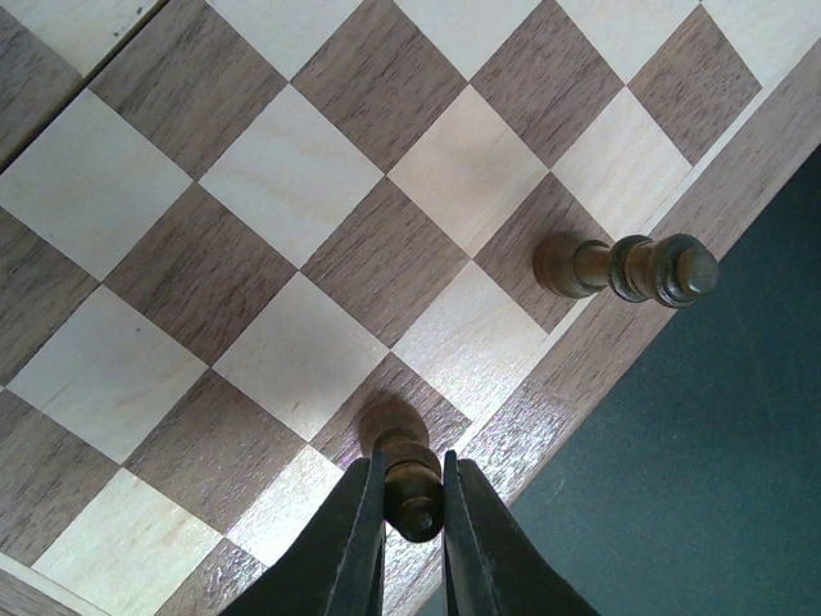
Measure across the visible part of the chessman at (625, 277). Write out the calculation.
Real span: about 1.2 cm
Edges: (625, 237), (625, 299)
Span in pixels = 299 - 237 = 62 px
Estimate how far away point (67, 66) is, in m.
0.10
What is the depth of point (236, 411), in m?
0.12
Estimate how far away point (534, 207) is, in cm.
12.9
